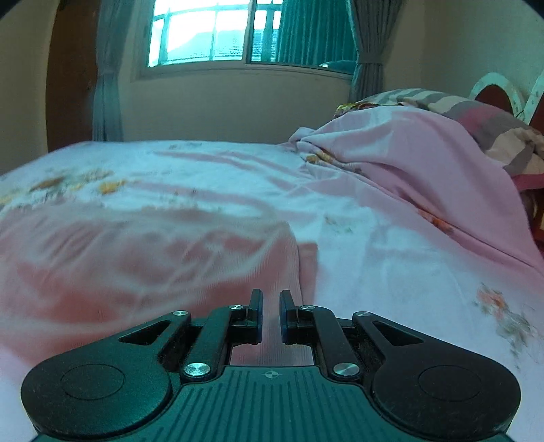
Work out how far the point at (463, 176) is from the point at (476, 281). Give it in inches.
8.1 in

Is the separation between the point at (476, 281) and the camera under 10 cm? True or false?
False

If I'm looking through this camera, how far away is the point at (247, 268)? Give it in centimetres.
23.9 cm

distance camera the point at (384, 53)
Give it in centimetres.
115.5 cm

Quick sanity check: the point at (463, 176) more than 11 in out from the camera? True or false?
True

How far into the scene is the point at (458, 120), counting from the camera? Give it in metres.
0.383 m

